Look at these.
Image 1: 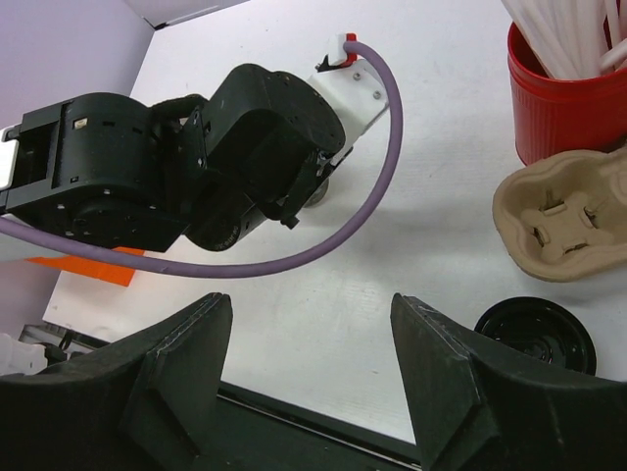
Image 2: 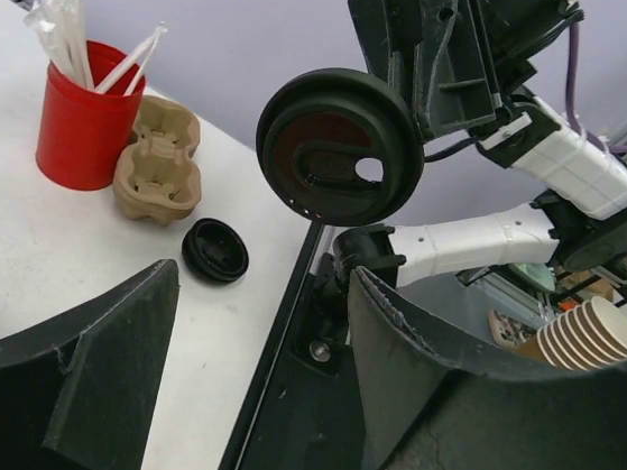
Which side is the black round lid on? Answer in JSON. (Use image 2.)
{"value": "left"}
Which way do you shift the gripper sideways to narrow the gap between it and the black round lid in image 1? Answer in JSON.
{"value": "right"}
